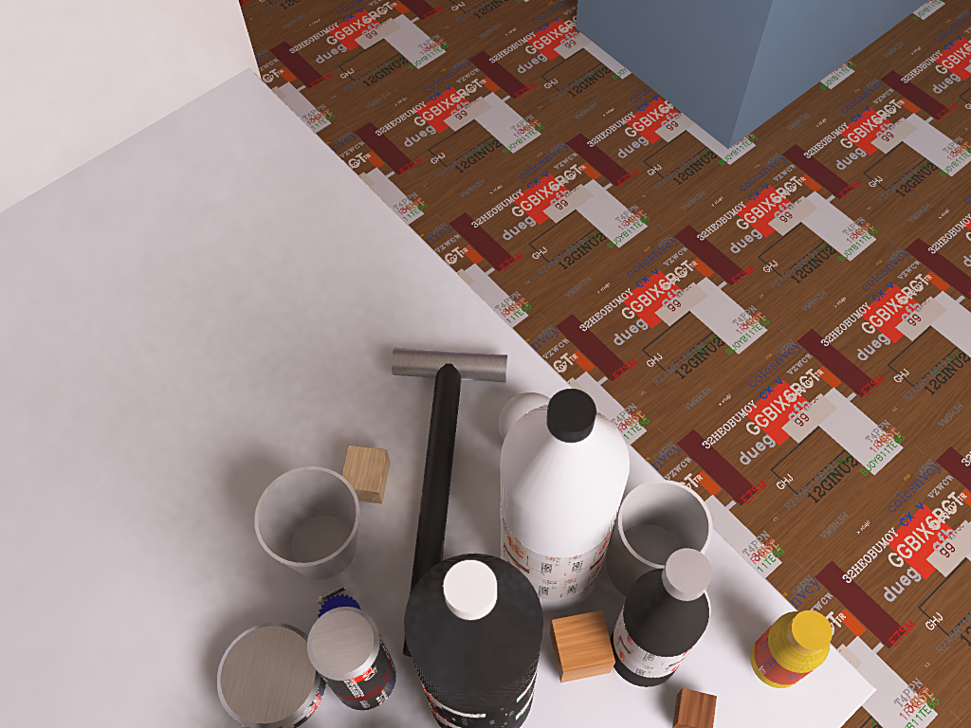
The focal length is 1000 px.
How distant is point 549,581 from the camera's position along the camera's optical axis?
78.1cm

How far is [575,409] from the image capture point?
610 mm

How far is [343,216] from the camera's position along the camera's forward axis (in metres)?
1.07

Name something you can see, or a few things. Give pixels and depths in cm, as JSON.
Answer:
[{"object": "block", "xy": [581, 646], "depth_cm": 80.6}]

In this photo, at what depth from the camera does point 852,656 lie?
61.65 inches

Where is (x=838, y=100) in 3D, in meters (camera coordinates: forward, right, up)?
(2.117, 0.751, 0.561)

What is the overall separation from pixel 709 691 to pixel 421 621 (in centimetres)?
33.9

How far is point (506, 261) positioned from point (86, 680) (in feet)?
4.09

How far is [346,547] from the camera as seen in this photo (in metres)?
0.81

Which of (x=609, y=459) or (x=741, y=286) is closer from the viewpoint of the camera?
(x=609, y=459)

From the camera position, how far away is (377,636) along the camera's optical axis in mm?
724

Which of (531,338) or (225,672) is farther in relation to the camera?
(531,338)

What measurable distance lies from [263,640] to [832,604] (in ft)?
3.58

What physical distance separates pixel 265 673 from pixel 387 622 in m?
0.11

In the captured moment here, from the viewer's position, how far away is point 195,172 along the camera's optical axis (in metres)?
1.10

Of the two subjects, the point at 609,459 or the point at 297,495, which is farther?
the point at 297,495

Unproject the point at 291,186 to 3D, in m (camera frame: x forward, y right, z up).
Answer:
(1.089, -0.212, 0.194)

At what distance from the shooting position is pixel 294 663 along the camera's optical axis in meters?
0.81
